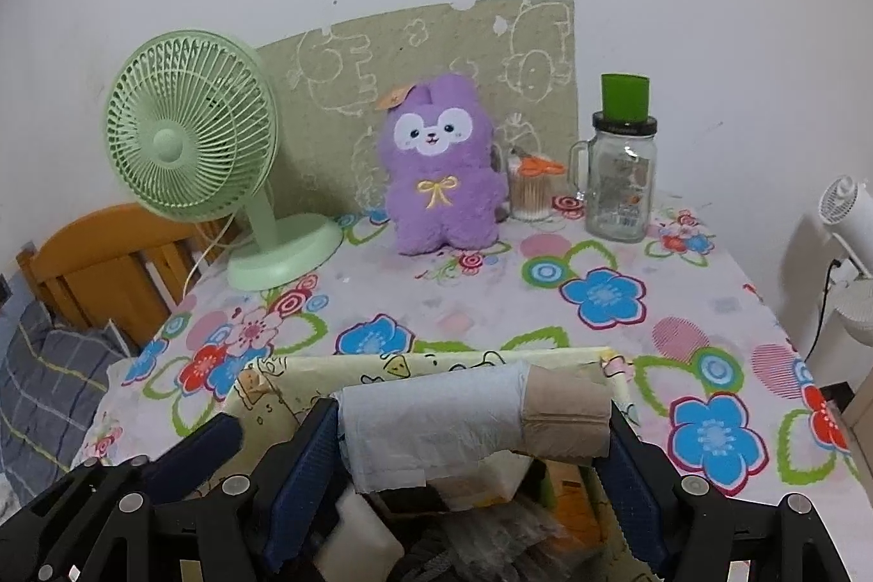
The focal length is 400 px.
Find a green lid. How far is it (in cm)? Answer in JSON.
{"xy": [626, 94], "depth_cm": 33.1}
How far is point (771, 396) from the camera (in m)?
0.234
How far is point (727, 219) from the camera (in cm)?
54.0
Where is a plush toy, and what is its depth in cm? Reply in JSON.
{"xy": [444, 192], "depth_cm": 41.2}
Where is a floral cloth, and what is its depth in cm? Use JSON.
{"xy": [722, 391], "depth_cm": 24.9}
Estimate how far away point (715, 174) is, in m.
0.497
